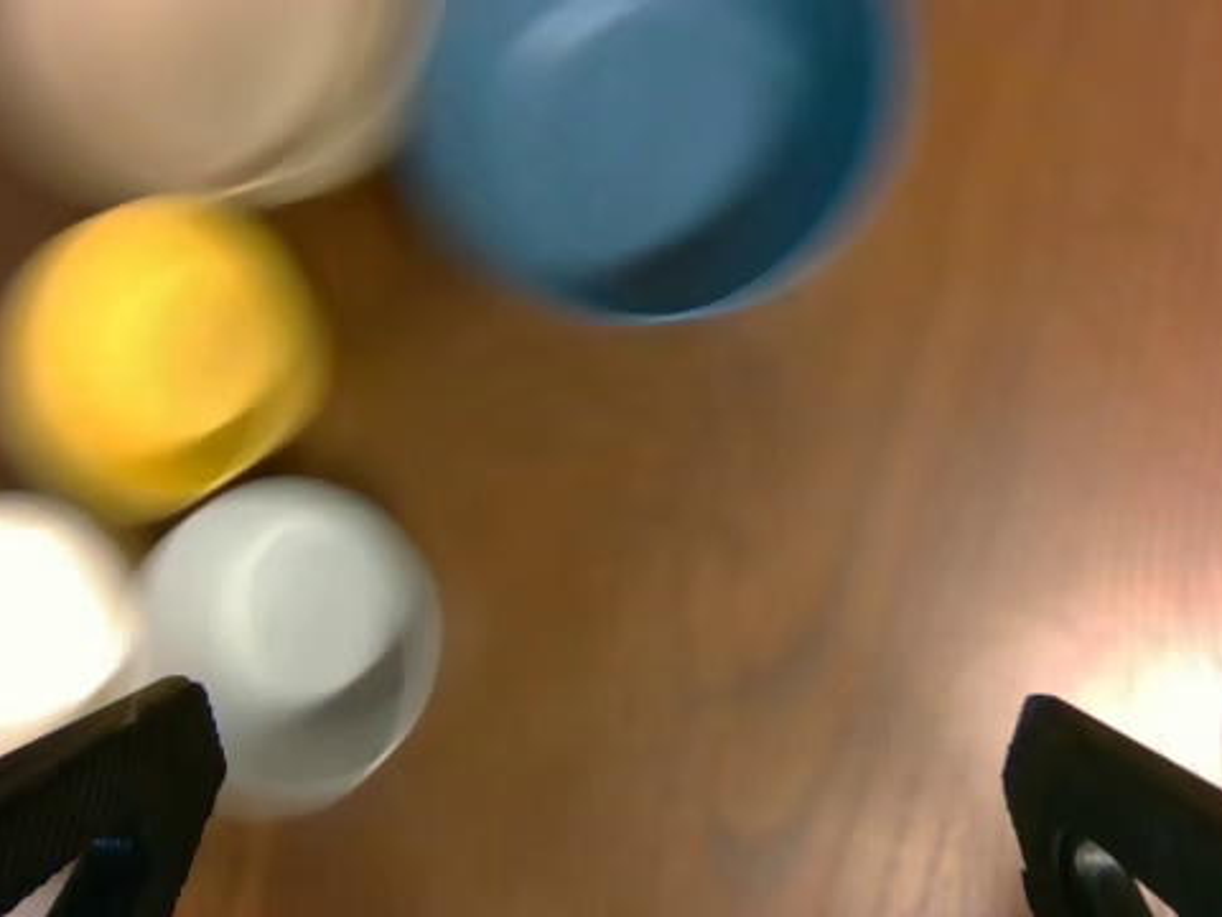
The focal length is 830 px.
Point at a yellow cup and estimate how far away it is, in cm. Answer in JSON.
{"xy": [159, 373], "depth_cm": 36.6}
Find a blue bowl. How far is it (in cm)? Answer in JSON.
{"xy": [655, 138], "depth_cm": 33.9}
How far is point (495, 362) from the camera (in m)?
0.349
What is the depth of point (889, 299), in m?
0.327
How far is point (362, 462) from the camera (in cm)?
35.8
